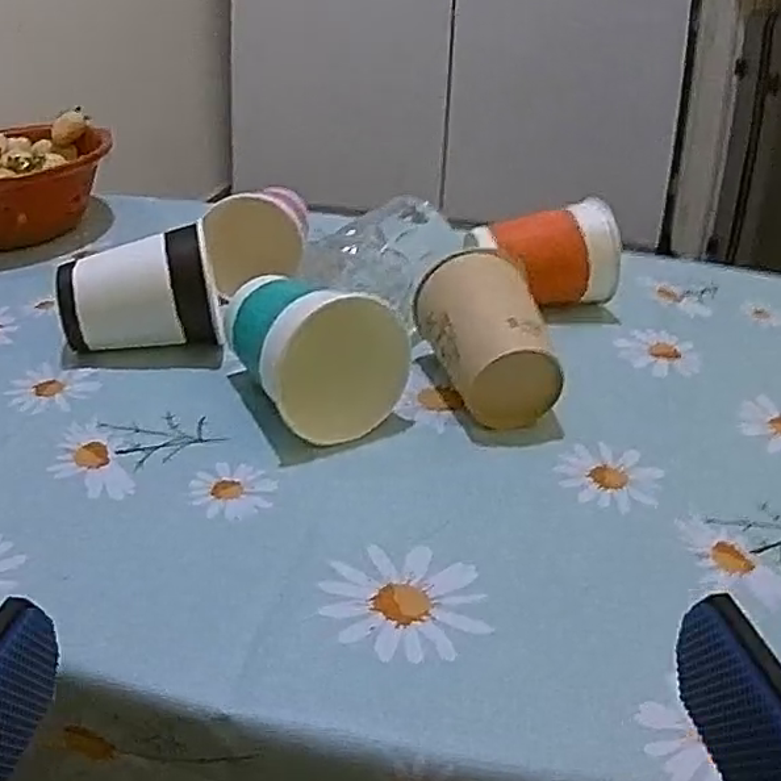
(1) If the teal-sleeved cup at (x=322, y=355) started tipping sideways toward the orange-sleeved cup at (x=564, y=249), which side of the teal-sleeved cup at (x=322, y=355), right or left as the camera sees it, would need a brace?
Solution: right
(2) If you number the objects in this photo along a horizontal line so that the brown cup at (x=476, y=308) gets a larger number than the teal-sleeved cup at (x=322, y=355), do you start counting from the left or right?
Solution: left
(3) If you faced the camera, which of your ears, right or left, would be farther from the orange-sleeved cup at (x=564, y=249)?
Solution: right
